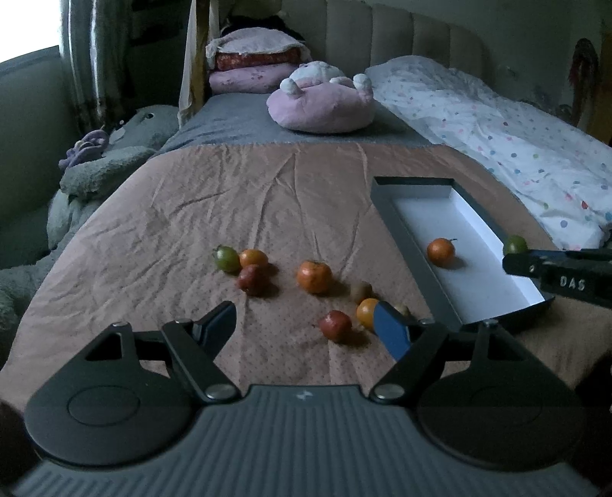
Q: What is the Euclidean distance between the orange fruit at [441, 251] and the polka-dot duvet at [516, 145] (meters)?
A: 0.559 m
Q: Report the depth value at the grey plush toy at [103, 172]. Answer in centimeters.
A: 73.3 cm
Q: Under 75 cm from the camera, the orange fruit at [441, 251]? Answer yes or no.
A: Yes
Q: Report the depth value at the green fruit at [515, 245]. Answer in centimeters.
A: 20.8 cm
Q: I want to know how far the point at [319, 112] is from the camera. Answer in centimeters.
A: 68.4 cm
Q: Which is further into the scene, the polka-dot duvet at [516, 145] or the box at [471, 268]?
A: The polka-dot duvet
